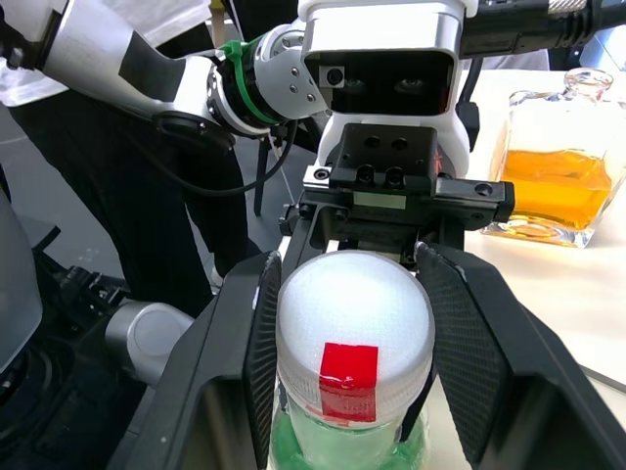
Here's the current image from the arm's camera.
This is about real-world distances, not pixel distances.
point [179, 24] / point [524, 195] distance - 0.522 meters.
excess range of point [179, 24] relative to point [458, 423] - 0.481 meters.
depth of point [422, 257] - 0.105 meters.
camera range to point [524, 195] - 0.310 meters.
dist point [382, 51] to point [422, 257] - 0.055 meters.
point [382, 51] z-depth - 0.097 meters.
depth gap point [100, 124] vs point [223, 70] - 0.291 meters.
